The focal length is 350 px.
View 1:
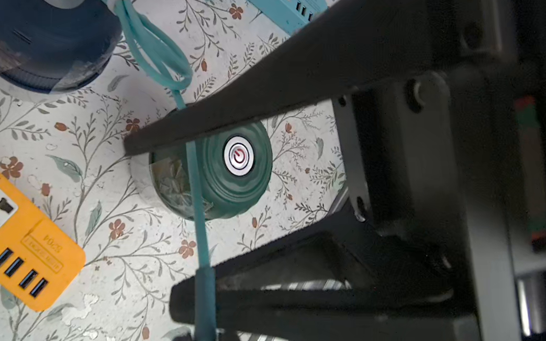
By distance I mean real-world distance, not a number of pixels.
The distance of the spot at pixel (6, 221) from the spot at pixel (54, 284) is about 5.2 cm.
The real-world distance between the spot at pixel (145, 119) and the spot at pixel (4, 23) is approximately 15.6 cm.
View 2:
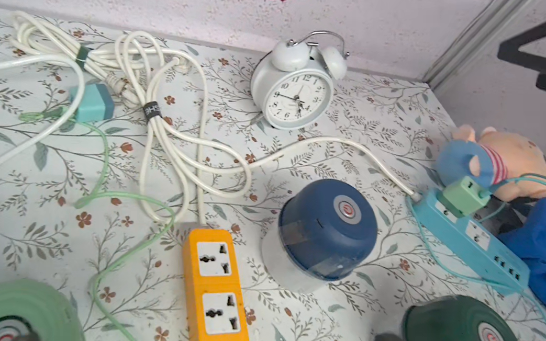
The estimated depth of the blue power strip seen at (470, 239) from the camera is 54.1 cm.
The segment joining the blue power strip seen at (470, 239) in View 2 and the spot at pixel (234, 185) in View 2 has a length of 33.7 cm.
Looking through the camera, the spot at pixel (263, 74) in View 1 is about 9.0 cm away.
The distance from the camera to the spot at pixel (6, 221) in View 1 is 21.0 cm.
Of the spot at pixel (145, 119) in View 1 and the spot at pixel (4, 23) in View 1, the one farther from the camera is the spot at pixel (145, 119) in View 1.
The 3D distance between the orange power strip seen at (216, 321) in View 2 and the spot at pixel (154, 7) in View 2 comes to 47.0 cm.
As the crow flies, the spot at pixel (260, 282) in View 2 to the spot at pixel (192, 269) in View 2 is 8.9 cm.
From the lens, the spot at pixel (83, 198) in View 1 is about 26.9 cm away.
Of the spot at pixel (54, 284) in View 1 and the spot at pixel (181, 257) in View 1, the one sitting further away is the spot at pixel (181, 257) in View 1.
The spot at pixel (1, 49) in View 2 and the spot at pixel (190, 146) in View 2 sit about 27.8 cm from each other.
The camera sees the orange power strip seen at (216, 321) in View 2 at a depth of 32.2 cm.
